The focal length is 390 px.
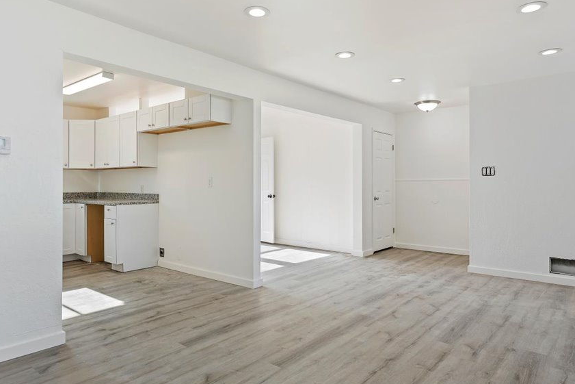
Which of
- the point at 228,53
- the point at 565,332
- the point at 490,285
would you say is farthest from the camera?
the point at 490,285

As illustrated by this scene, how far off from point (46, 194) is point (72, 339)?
113cm

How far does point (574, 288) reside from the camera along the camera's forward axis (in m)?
4.58

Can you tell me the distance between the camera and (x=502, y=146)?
5128 mm

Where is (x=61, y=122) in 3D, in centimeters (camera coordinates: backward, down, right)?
(-289, -51, -167)

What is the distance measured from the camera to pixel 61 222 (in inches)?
114

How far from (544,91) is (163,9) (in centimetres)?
450

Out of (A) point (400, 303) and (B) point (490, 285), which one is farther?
(B) point (490, 285)

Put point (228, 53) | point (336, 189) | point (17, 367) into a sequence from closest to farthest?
point (17, 367) < point (228, 53) < point (336, 189)

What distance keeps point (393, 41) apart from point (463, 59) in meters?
1.02

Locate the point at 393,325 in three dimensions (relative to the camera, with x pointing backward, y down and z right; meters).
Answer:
(-3.33, 1.12, 0.89)

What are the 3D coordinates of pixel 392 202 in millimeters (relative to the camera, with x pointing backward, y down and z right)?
(-7346, 200, 1948)

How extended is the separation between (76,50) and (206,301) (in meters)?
2.55

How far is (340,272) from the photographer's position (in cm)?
532

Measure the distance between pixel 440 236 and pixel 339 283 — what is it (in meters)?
3.02

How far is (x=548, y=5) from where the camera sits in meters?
2.89

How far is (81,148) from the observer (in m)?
6.25

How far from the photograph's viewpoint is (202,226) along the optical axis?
5.08 metres

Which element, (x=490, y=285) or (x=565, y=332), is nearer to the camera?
(x=565, y=332)

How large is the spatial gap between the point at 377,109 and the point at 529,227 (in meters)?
3.07

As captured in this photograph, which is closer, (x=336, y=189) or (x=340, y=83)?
(x=340, y=83)

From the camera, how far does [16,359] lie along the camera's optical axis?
105 inches

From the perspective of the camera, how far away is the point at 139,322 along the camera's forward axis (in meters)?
3.39
